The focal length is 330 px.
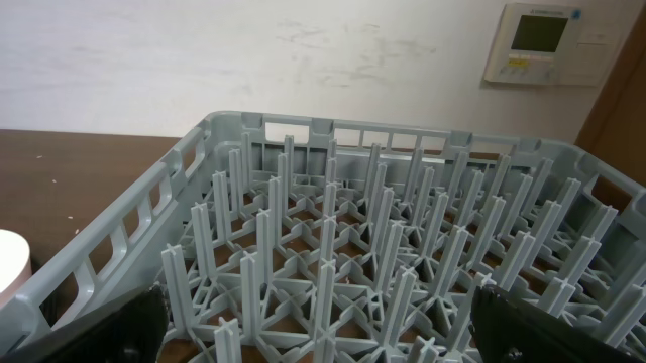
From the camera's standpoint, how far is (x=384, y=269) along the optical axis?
0.942 feet

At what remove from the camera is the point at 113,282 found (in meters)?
0.236

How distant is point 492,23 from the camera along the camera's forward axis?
0.524 meters

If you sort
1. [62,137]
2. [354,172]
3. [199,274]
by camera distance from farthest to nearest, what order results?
[62,137] → [354,172] → [199,274]

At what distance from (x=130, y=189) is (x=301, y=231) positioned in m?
0.174

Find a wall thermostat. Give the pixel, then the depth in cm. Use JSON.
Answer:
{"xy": [546, 40], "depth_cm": 53.2}

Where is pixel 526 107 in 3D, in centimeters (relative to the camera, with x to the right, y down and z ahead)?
(37.7, -13.5, 59.4)

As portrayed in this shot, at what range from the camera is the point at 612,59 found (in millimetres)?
547

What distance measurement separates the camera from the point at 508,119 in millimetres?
605

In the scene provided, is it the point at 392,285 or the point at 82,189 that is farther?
the point at 82,189

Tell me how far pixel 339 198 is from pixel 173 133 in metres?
0.357

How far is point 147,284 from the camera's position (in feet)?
0.921

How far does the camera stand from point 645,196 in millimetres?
320

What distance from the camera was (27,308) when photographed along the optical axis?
0.170 m

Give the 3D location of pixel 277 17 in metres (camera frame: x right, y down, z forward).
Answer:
(-0.068, -0.257, 0.513)

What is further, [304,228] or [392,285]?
[304,228]

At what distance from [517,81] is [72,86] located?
30.05 inches

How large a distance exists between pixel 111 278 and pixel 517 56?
638 millimetres
